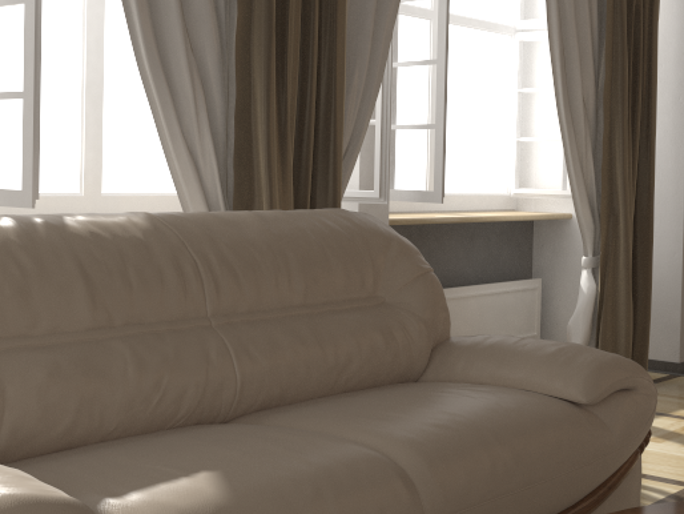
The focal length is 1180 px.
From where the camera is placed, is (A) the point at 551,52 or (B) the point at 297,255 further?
(A) the point at 551,52

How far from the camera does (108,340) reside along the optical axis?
246 cm

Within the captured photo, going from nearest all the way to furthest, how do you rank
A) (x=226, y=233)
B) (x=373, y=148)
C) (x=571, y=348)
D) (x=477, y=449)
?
(x=477, y=449)
(x=226, y=233)
(x=571, y=348)
(x=373, y=148)

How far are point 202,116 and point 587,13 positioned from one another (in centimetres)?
243

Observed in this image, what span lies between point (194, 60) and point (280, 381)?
1278 millimetres

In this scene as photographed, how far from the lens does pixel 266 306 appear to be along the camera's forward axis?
112 inches

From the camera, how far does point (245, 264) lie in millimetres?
2817

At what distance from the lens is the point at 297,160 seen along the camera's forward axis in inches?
156

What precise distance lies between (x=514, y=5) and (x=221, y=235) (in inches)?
159

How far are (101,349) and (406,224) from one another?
2.96 m

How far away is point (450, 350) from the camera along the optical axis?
3.20 meters

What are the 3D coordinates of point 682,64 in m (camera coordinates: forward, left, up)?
(5.90, -1.74, 0.98)

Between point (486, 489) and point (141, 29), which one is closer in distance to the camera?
point (486, 489)

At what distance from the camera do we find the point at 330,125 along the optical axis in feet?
13.0

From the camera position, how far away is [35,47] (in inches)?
133

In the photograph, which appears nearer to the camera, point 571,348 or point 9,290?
point 9,290

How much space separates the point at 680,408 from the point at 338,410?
115 inches

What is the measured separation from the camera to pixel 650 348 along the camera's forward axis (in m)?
6.10

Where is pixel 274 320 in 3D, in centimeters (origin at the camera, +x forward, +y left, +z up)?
(283, 16, -15)

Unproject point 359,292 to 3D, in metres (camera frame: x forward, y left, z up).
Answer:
(3.10, -0.05, -0.09)

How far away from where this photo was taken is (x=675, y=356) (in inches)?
236

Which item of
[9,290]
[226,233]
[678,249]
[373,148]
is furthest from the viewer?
[678,249]

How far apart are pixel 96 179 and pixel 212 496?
2603 millimetres
